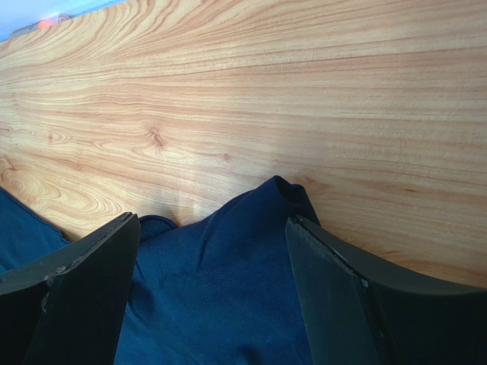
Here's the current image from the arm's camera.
the navy cloth at 10,239 left or right of hand: left
the navy cloth at 10,239 depth along approach from the fingertips: 11.4cm
